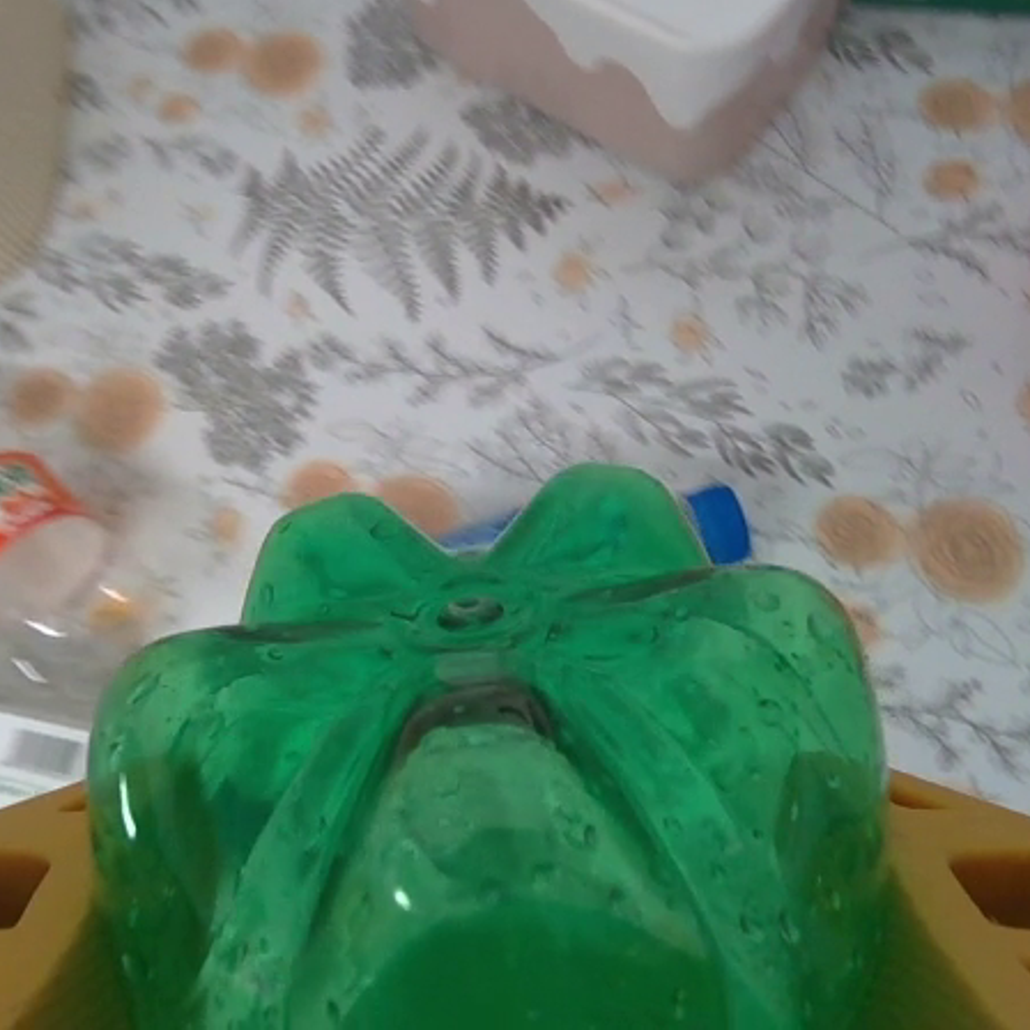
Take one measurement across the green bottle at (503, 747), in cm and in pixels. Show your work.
Real size ≈ 5.5 cm
Edge pixels: (93, 747), (881, 747)
Apparent size = 881 − 93 = 788 px
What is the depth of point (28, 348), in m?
0.425
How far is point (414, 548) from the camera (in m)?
0.085
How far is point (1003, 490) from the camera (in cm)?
34.6
